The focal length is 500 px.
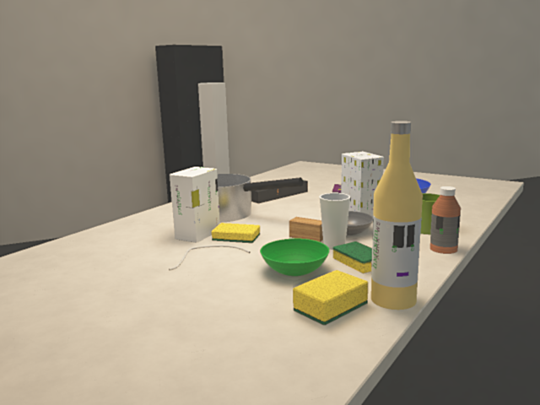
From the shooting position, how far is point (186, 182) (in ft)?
3.690

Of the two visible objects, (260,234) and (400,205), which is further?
(260,234)

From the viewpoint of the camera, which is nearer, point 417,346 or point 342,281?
point 342,281

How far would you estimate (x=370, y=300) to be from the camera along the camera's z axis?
851mm

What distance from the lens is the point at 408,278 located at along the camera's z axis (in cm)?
80.6

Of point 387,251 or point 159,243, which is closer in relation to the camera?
point 387,251

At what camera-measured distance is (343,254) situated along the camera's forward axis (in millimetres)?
1003

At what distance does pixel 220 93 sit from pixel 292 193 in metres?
1.355

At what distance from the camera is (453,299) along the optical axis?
2263 millimetres

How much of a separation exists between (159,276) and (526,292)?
1.953m

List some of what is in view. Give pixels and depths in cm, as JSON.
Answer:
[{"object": "box", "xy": [278, 193], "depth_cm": 151.1}, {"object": "bowl", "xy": [294, 255], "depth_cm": 103.0}, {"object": "block", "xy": [305, 229], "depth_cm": 114.7}, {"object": "bottle", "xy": [396, 227], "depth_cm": 78.1}]

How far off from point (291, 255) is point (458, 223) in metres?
0.354

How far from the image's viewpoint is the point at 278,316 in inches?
31.71

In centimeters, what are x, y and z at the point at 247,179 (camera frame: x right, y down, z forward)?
(-6.2, -6.5, 139.2)

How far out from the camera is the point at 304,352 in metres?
0.704

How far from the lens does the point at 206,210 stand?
3.853ft

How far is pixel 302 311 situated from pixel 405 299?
16.9cm

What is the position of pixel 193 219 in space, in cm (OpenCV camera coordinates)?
(-17.4, 4.0, 114.2)
